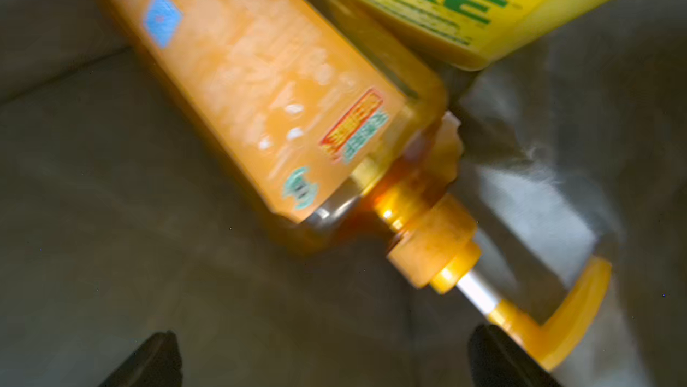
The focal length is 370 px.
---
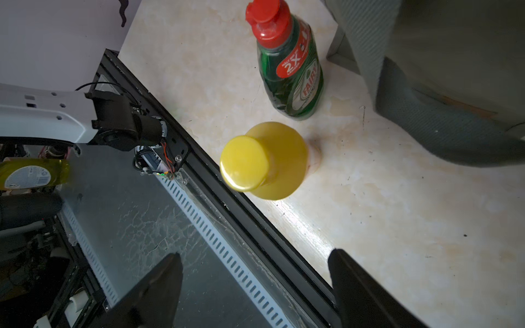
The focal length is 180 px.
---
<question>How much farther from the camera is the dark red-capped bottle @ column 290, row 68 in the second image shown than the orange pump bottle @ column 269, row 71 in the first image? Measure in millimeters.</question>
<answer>37</answer>
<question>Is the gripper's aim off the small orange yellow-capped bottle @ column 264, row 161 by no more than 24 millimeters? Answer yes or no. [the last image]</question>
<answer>no</answer>
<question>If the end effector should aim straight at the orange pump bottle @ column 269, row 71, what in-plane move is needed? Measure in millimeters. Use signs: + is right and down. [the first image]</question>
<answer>[-21, -50]</answer>
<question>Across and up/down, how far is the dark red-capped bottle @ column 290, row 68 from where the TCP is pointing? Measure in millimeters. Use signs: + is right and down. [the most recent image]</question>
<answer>[+30, -81]</answer>
